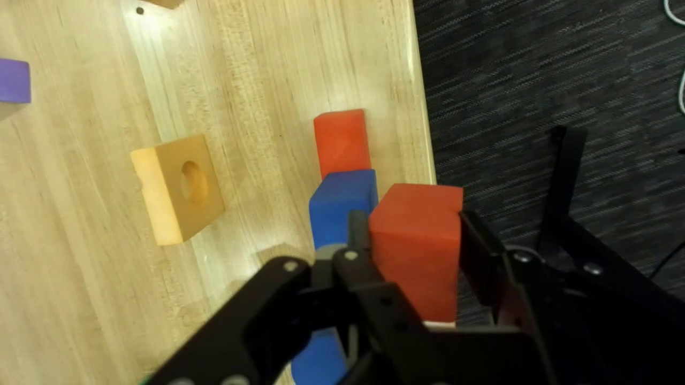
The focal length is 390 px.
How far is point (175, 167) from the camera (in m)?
0.30
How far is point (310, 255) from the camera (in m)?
0.37
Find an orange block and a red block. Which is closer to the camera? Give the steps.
Orange block: at (174, 186), depth ≈ 29.5 cm
Red block: at (417, 252), depth ≈ 15.9 cm
Comparison: 15.9 < 29.5
Answer: red block
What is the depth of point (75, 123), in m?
0.37
